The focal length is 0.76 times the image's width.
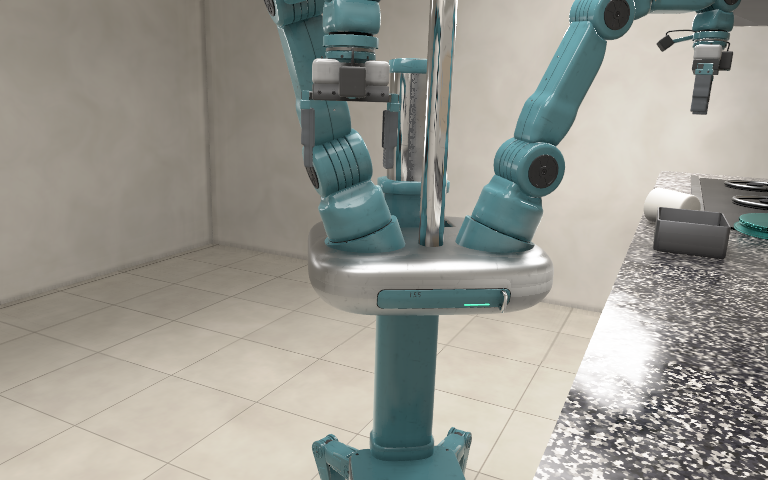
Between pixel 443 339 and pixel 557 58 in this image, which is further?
pixel 443 339

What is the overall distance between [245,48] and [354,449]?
3308 mm

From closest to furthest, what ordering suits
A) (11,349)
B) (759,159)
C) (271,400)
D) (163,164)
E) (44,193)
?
(271,400), (11,349), (759,159), (44,193), (163,164)

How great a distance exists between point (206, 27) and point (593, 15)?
147.51 inches

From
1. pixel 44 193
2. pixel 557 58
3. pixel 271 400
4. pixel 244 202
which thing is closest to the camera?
pixel 557 58

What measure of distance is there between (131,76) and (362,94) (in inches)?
140.03

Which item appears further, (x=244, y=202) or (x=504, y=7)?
(x=244, y=202)

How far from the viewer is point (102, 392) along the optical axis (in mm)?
2335

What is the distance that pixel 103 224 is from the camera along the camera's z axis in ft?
12.27

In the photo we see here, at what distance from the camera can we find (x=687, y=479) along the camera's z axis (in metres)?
0.43

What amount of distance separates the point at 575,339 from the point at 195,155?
295.8cm

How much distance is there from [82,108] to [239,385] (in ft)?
6.94

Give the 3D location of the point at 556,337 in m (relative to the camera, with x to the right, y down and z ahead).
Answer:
(0.885, 0.500, 3.029)

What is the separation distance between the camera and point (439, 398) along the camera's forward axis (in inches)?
93.55

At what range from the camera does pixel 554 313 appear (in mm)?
3370

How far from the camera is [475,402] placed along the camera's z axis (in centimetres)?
235.4

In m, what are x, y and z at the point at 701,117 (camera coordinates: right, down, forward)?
(1.606, -0.620, 2.988)

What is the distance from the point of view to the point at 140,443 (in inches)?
79.09

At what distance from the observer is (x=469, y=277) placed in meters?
1.09

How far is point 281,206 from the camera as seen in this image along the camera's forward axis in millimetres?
4282

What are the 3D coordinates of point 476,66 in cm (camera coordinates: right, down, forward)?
(54.0, -101.3, 344.7)

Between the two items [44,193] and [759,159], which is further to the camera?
[44,193]

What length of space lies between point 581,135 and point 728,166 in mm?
736
